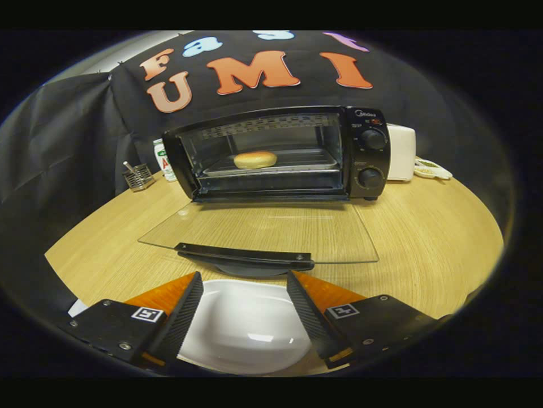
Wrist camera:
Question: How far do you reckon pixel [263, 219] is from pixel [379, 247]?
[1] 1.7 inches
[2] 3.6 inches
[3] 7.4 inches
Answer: 3

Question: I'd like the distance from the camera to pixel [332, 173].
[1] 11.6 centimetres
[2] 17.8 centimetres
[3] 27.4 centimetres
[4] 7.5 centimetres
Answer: 3

